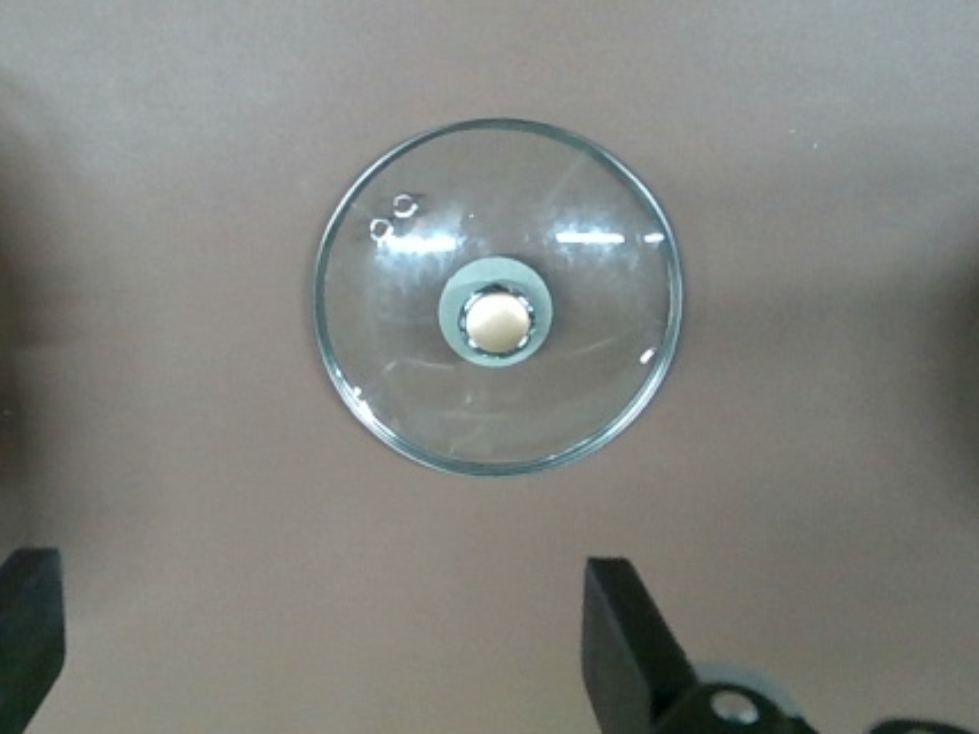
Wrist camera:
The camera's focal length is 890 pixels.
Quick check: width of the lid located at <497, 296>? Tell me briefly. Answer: 24.0 cm or so.
